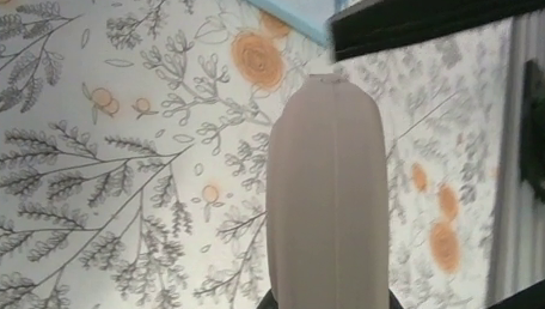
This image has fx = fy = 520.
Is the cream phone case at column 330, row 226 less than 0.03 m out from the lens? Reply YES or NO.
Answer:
NO
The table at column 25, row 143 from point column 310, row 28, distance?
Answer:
0.197 m
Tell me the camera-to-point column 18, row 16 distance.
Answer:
0.230 m
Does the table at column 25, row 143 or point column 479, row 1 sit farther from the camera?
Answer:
the table at column 25, row 143
